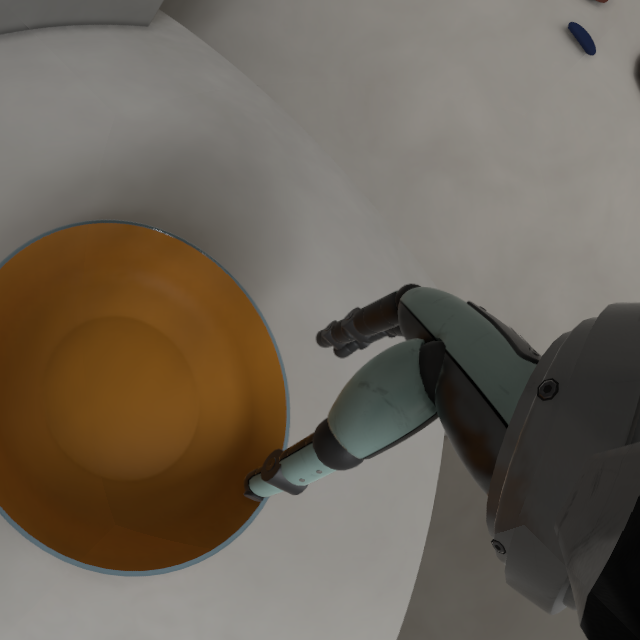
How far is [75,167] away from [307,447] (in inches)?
11.07

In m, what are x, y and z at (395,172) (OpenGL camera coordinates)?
(0.229, 0.446, -0.824)

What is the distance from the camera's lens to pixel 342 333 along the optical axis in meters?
0.157

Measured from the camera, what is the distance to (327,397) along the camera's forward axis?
10.83 inches

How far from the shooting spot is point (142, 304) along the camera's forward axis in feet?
0.585

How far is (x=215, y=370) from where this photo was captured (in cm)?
19.6

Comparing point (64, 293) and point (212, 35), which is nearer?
point (64, 293)

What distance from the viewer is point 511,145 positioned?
2.093ft

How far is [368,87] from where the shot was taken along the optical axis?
68.9cm

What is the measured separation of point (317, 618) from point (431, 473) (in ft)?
0.771

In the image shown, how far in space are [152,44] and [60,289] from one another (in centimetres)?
51.6

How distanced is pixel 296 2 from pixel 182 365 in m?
1.065

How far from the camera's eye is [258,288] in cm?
27.3

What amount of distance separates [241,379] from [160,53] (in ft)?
1.797

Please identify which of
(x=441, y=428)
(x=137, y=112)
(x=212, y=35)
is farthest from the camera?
(x=212, y=35)

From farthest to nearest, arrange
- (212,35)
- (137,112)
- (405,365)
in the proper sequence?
(212,35) → (137,112) → (405,365)

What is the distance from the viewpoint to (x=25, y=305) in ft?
0.368

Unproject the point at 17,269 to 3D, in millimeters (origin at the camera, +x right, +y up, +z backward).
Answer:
(-156, 26, -99)

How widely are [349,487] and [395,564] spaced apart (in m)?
0.113

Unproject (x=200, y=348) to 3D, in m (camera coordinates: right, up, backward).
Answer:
(-0.082, -0.020, -0.196)

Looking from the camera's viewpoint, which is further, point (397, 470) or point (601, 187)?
point (601, 187)

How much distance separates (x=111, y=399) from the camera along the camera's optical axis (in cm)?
14.4
